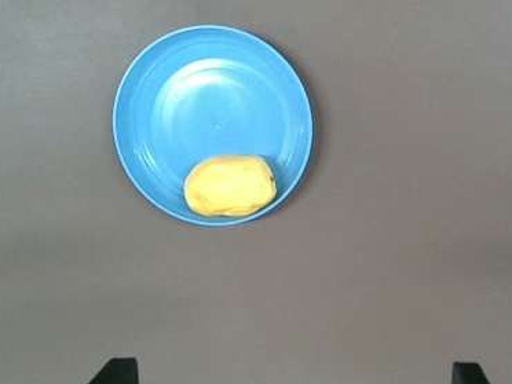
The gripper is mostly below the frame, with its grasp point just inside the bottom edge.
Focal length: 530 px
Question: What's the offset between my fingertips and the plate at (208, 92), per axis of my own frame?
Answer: 11.5 cm left / 10.2 cm up / 39.9 cm forward

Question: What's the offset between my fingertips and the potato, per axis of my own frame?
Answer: 8.6 cm left / 1.1 cm up / 35.8 cm forward

